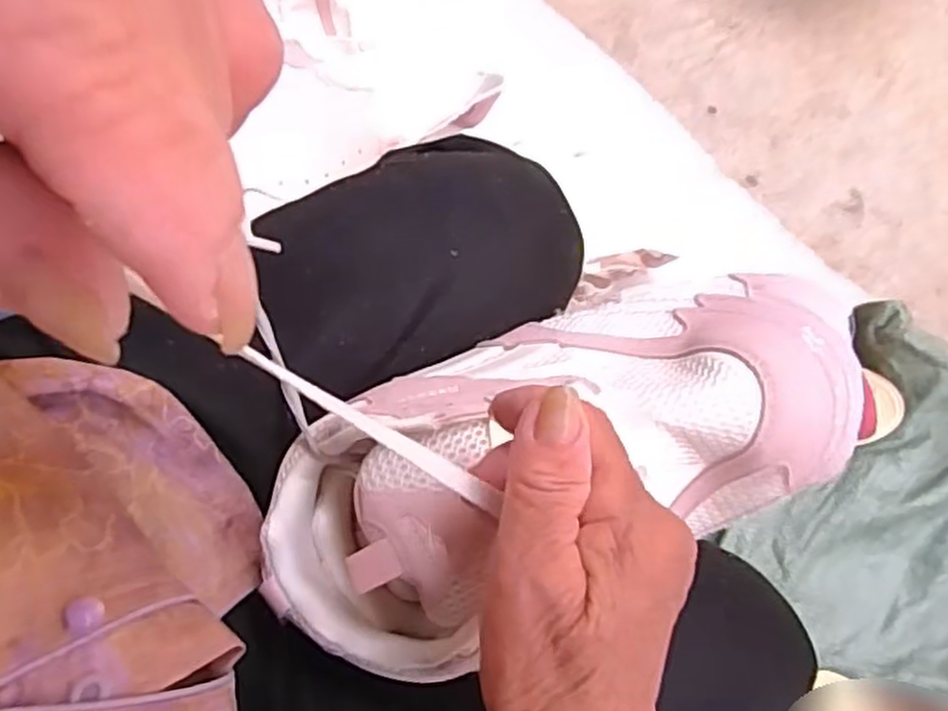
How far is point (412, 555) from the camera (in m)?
0.29
